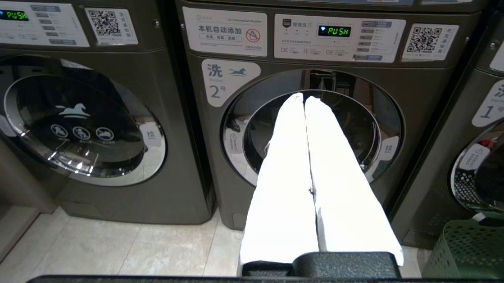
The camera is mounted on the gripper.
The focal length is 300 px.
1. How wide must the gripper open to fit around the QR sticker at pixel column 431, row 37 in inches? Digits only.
4
